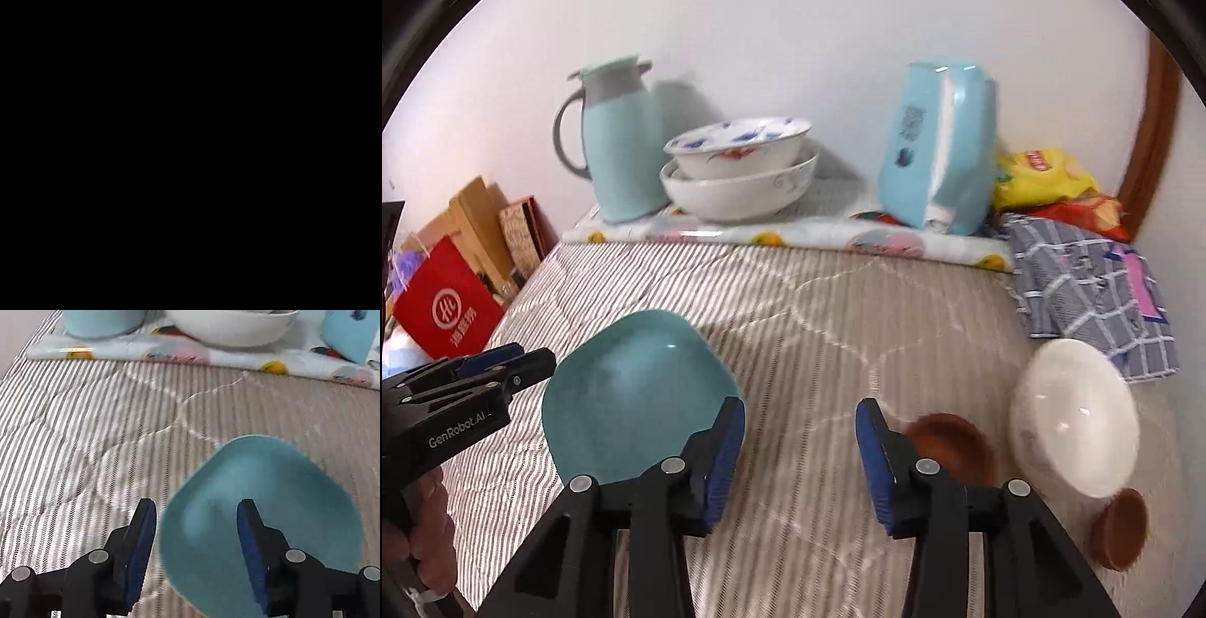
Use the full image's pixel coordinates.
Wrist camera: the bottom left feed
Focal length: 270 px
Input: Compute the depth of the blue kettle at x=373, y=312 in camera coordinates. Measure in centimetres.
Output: approx. 26.9 centimeters
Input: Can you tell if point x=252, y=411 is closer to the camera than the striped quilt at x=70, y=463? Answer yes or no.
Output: no
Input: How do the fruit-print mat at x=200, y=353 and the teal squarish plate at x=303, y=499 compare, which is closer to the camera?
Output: the teal squarish plate
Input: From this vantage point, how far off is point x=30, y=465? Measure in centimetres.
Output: approx. 22.6 centimeters
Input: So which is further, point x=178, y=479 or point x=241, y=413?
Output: point x=241, y=413
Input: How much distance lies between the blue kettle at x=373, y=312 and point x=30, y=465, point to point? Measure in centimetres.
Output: approx. 47.8 centimeters
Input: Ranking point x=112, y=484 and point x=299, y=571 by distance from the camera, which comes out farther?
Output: point x=112, y=484
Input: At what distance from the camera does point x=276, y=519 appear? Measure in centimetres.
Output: approx. 19.6 centimeters
